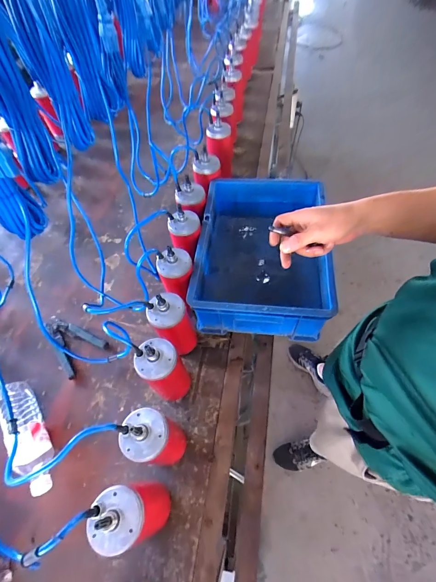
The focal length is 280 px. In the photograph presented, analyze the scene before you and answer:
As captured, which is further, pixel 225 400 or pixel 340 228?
pixel 225 400

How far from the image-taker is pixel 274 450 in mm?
1226

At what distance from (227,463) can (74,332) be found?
0.47 m

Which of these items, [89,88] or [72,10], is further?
[89,88]

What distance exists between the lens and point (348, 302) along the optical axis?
5.191 feet

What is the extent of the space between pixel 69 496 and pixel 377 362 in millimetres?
591

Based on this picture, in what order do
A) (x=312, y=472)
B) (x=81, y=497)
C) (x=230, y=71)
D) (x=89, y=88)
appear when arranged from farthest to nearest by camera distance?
(x=312, y=472) → (x=230, y=71) → (x=89, y=88) → (x=81, y=497)

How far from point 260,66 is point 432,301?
1.58 metres

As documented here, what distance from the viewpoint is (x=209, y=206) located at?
0.71m

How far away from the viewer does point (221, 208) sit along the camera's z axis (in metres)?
0.82

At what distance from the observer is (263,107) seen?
48.33 inches

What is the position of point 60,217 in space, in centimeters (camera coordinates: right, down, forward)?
(-52.7, -24.6, 94.9)

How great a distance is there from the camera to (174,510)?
507 mm

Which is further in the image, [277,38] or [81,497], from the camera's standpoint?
[277,38]

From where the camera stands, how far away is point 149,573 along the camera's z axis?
1.545 ft

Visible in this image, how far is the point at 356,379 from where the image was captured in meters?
0.46

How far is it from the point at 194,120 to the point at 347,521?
171.9 centimetres

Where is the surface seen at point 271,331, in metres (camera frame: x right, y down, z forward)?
(0.126, 0.095, 0.664)

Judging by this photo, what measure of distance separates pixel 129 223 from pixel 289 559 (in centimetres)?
130.5

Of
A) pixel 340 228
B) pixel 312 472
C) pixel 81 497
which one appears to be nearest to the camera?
pixel 340 228

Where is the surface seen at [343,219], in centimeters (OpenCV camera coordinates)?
(19.9, -11.3, 45.0)

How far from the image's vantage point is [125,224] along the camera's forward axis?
908 mm

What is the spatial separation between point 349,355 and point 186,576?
45.2cm
